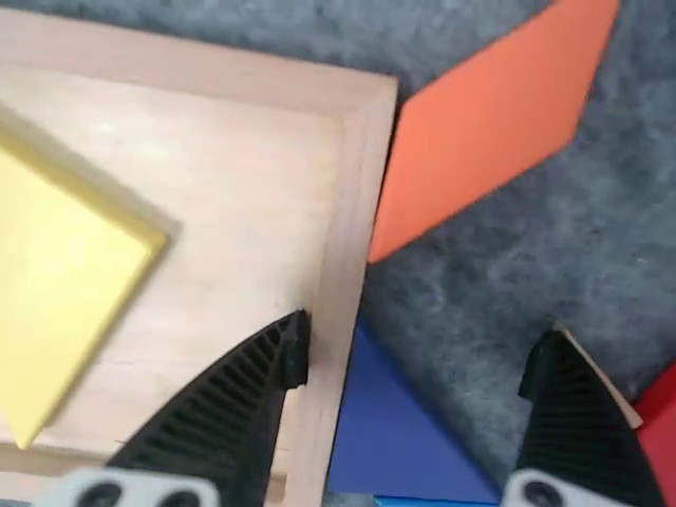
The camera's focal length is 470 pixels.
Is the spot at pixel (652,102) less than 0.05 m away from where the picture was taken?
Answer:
Nope.
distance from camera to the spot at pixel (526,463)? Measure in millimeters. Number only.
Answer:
86
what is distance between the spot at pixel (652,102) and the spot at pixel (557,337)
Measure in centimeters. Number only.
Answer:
5.8
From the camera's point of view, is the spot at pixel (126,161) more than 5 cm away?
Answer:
Yep.
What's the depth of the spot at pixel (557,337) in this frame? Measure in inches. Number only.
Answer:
4.7
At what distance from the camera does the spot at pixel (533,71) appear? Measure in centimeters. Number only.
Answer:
9.7
